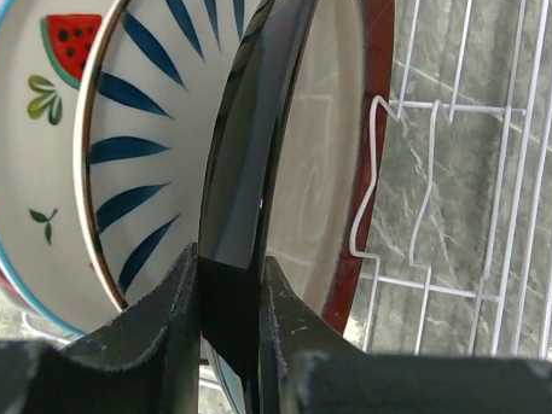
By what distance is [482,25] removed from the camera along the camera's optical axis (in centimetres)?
31.1

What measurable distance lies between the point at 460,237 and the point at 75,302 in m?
0.232

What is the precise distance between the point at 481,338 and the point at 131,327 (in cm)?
27.3

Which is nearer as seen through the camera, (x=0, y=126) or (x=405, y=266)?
(x=0, y=126)

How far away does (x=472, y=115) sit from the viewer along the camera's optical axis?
310 millimetres

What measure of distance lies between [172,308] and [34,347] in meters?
0.061

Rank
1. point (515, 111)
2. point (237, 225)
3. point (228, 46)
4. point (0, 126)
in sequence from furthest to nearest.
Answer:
point (515, 111) → point (228, 46) → point (0, 126) → point (237, 225)

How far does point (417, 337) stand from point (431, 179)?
104mm

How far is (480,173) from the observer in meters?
0.307

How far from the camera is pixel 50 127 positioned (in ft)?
0.637

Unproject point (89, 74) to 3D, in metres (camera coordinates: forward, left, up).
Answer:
(0.156, 0.063, 0.045)

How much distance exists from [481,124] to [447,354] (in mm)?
149

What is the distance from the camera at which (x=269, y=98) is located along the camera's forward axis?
0.110 m

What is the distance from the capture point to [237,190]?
0.376ft

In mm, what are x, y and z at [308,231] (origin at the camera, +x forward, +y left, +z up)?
(242, -16, -12)

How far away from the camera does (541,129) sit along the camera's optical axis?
0.982ft

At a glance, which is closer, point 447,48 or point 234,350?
point 234,350

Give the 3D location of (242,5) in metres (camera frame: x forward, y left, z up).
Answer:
(0.221, 0.016, 0.095)

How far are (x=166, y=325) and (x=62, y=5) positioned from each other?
16.0cm

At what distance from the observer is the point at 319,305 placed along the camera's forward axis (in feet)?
0.843

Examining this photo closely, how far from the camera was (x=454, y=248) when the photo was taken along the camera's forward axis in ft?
1.012

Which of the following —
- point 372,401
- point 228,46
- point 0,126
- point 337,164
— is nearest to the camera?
point 372,401

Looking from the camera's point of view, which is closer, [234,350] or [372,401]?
[372,401]
